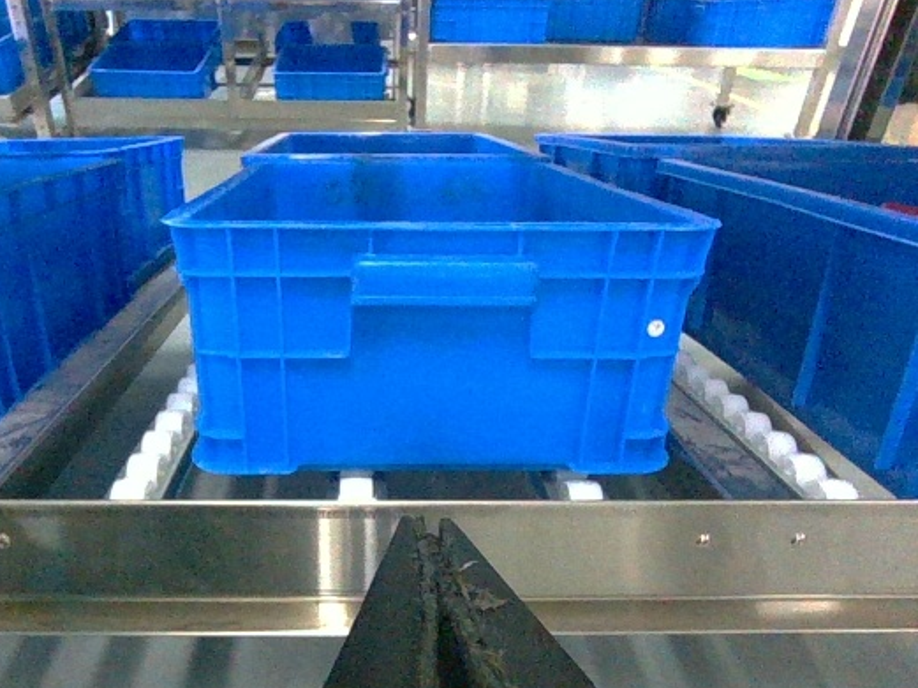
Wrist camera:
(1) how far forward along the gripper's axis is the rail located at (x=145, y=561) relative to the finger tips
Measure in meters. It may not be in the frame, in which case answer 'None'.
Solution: 0.244m ahead.
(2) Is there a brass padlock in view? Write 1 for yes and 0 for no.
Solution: 0
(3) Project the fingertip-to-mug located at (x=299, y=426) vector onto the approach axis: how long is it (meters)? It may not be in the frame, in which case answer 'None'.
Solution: None
